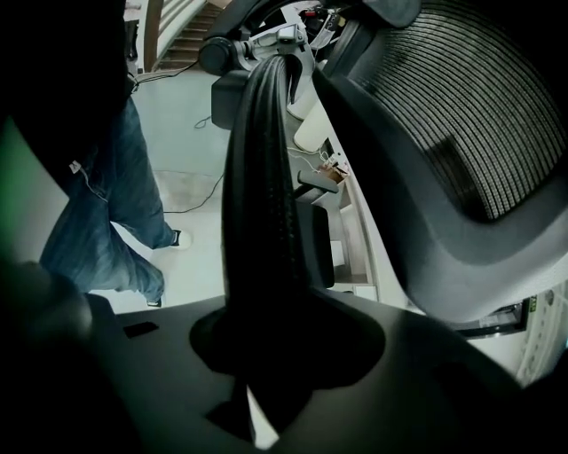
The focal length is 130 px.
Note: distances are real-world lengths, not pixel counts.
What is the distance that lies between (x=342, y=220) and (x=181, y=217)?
1290 mm

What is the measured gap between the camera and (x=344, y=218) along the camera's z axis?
3.512 feet

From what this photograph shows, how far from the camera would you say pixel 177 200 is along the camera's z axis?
880mm

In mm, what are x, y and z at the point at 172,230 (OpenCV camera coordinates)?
(-798, 48, 768)

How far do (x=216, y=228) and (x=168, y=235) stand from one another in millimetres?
348

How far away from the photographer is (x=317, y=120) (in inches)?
38.09

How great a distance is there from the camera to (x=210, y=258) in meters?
0.884

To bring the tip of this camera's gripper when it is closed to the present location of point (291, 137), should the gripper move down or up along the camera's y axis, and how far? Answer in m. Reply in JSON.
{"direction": "up", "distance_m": 0.872}

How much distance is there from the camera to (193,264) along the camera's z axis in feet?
2.686

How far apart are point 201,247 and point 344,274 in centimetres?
108.3

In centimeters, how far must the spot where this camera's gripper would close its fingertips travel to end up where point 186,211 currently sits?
111.2

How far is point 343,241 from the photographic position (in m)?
1.023

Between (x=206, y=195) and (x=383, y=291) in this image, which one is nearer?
(x=383, y=291)

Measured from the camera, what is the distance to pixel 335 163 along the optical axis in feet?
3.477

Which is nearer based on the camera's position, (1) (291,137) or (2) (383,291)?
(2) (383,291)

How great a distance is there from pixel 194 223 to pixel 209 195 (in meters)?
0.244

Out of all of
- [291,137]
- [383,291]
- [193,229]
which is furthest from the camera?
[291,137]

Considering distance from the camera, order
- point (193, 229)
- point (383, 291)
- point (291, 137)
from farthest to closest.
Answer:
point (291, 137)
point (193, 229)
point (383, 291)

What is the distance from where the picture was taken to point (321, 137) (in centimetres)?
107.8

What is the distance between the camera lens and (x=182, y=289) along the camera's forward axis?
0.727 metres

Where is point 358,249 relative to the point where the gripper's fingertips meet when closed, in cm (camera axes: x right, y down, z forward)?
(54.0, 13.8, 81.8)

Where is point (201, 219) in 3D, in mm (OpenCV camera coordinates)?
(-663, -36, 930)

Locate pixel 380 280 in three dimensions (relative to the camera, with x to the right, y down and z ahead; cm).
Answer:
(44.6, 27.1, 53.6)

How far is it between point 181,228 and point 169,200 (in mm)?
255

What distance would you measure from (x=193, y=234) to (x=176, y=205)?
285mm

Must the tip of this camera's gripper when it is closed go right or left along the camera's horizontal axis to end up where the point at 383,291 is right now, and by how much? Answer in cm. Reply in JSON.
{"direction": "right", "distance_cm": 47.9}

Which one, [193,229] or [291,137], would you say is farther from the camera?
[291,137]
